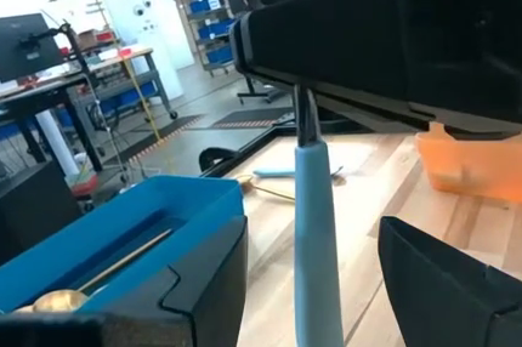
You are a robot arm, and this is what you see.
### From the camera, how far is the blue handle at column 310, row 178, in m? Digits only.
0.10

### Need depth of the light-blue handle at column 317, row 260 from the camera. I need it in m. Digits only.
0.11

